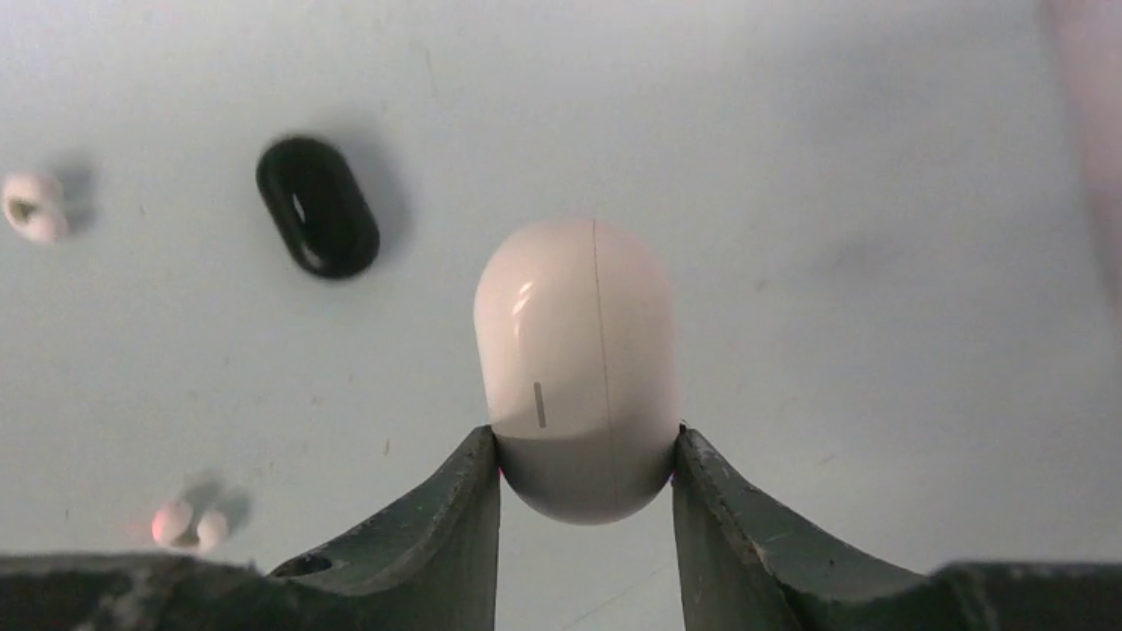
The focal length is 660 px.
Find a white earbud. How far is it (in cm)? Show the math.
Pixel: (34, 190)
Edge pixels: (34, 174), (34, 240)
Apparent span = 240 - 174 = 66 px
True span ≈ 2.7 cm
Depth = focal length × true span / apparent span = 660 × 2.7 / 66 = 27.0 cm
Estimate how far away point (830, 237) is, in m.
0.373
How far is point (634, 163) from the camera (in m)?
0.343
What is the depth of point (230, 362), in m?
0.289
